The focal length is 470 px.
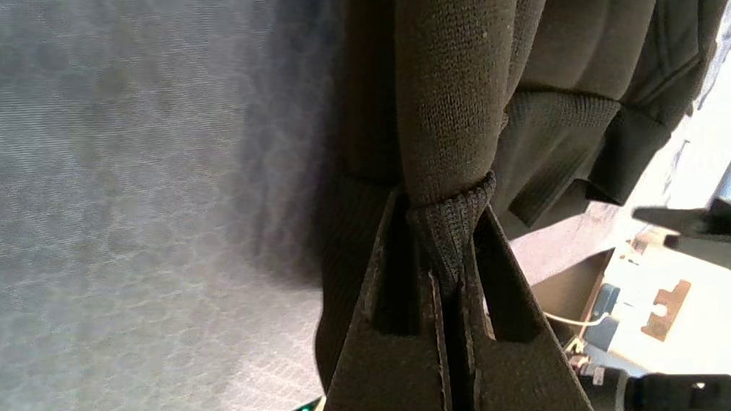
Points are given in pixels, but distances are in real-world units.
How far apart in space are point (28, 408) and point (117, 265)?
0.156 ft

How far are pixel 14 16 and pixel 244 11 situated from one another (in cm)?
4.0

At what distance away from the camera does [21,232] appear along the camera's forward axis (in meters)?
0.10

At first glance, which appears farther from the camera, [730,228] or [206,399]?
[730,228]

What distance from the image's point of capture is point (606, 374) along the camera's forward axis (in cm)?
68.7

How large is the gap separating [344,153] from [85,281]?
0.07 metres

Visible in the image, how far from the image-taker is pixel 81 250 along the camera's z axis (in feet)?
0.36

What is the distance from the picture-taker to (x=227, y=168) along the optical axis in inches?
4.63

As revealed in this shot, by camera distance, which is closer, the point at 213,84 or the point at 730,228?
the point at 213,84

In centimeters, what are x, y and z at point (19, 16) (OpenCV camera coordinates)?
(-5.9, -3.2, 8.4)

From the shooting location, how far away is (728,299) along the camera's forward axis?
5.072ft

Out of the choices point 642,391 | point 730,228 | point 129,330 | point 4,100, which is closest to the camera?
point 4,100

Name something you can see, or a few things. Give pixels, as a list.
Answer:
- ribbed cloth (447, 231)

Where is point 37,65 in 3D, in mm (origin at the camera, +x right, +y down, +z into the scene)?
(-59, -25, 88)

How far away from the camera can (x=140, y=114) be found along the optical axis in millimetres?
103

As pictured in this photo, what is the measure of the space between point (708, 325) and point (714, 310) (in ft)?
0.18

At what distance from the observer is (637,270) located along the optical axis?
149.3 centimetres

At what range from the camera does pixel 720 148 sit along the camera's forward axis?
4.103 feet
